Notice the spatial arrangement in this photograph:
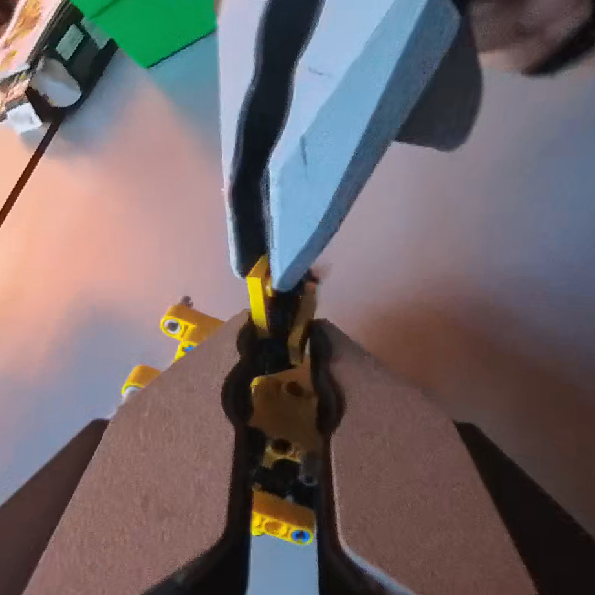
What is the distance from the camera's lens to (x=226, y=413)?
0.094 metres

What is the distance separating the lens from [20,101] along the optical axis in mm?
458

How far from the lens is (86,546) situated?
0.220 feet

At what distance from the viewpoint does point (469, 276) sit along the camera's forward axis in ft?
0.634

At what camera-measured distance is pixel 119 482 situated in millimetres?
78

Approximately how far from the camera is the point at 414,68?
0.107 metres

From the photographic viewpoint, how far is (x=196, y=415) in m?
0.093

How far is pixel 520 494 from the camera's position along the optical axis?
78 millimetres

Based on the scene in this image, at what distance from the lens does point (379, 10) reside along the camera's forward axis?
10.3cm
